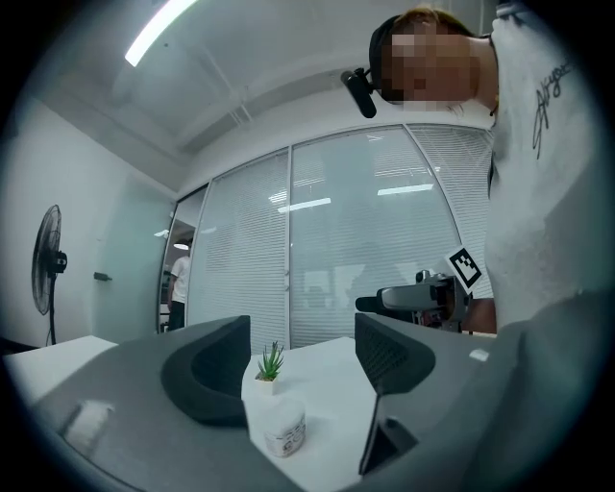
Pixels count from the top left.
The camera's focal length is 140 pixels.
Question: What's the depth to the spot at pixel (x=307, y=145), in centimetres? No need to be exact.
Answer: 120 centimeters

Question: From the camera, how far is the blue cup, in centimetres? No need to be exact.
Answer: No blue cup in this image

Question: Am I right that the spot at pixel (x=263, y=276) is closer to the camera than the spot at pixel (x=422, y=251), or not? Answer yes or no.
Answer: No

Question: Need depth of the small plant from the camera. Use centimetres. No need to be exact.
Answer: 29 centimeters

